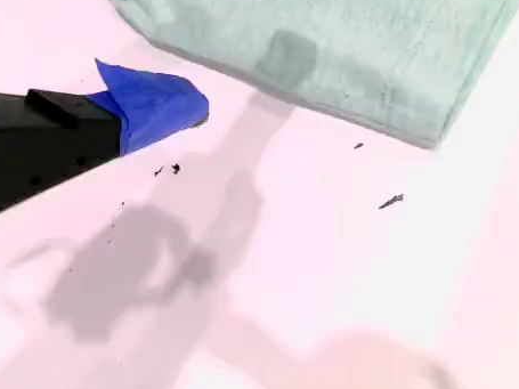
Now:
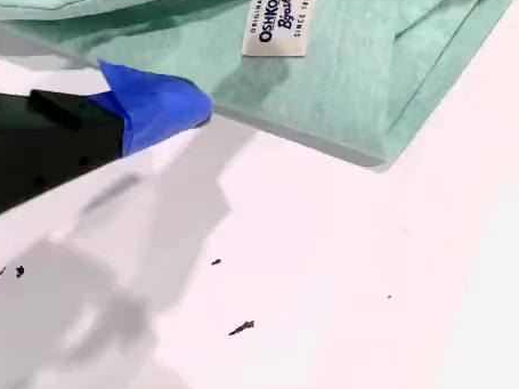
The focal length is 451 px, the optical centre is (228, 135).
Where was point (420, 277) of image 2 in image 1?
out of view
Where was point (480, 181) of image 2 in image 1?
out of view
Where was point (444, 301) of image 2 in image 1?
out of view
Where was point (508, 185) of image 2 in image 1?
out of view
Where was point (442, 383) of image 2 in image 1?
out of view
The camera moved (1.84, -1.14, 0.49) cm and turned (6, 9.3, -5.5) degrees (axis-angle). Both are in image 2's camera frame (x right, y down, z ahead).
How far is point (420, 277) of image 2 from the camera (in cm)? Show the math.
Same point in image 1: out of view, so can't triangulate
Estimated depth ≈ 9.8 cm
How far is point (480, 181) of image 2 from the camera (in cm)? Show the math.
Same point in image 1: out of view, so can't triangulate
Estimated depth ≈ 10.0 cm
